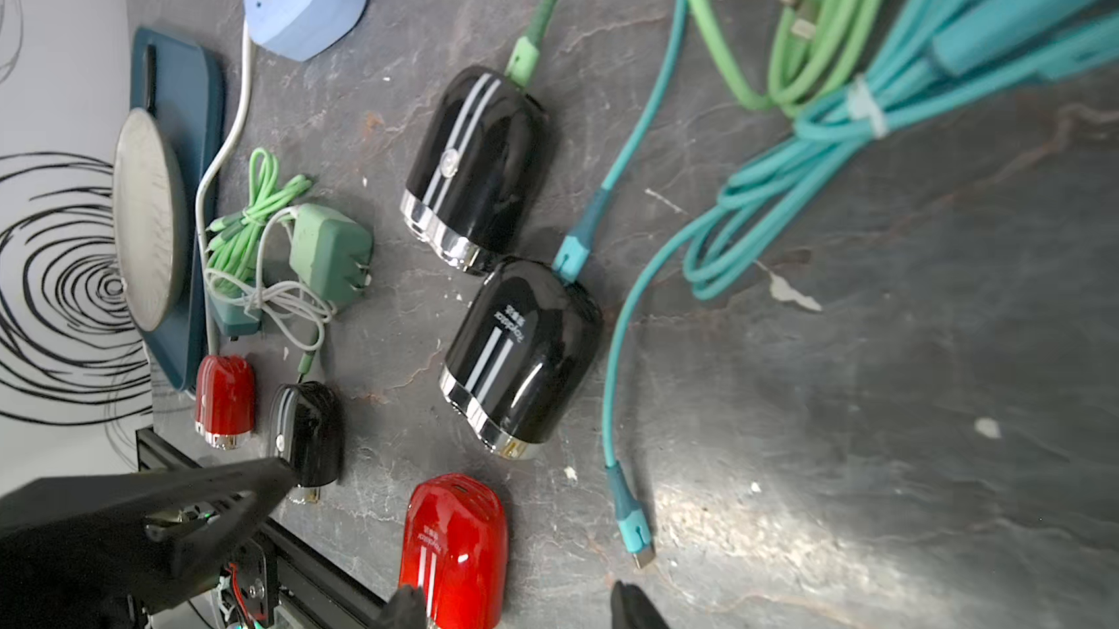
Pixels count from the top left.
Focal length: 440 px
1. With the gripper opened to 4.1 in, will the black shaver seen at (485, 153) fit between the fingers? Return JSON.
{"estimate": true}
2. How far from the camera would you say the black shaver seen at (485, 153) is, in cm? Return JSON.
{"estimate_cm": 16.7}
